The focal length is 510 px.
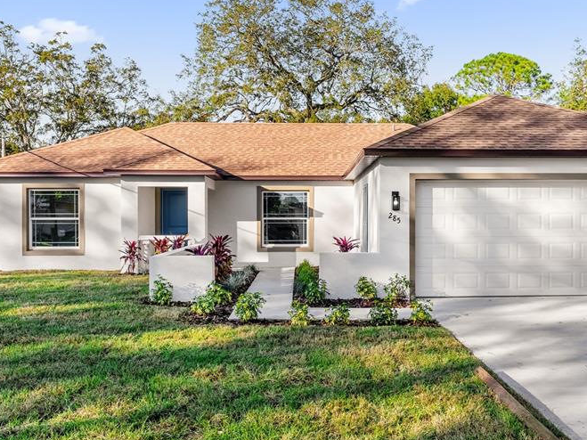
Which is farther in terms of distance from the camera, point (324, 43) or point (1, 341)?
point (324, 43)

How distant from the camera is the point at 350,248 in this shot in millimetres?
12853

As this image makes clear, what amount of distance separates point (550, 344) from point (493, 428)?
301 centimetres

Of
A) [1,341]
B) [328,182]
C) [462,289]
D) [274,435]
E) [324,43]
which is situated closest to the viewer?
[274,435]

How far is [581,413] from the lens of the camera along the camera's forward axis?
3.87 m

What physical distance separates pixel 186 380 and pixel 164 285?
180 inches

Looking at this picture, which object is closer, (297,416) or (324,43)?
(297,416)

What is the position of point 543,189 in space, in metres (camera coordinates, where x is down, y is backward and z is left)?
(-0.59, -9.34, -4.78)

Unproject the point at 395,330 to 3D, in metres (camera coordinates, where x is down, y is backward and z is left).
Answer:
(1.51, -6.78, -1.40)

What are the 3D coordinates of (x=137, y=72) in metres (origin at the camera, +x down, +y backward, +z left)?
(-9.33, -33.04, 9.78)

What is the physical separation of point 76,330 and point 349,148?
445 inches

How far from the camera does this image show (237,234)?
15.3m

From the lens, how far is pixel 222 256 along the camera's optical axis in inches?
435

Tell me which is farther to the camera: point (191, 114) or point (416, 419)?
point (191, 114)

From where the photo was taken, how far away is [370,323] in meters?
7.32

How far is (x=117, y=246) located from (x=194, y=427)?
1180cm

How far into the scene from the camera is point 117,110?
32.7m

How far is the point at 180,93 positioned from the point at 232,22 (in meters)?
4.92

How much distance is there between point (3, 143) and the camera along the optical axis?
849 inches

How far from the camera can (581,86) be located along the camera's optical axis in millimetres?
28191

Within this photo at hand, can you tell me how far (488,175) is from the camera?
9245mm

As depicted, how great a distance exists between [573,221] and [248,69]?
21.8 meters

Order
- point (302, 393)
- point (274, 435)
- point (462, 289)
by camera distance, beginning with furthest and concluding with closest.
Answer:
1. point (462, 289)
2. point (302, 393)
3. point (274, 435)
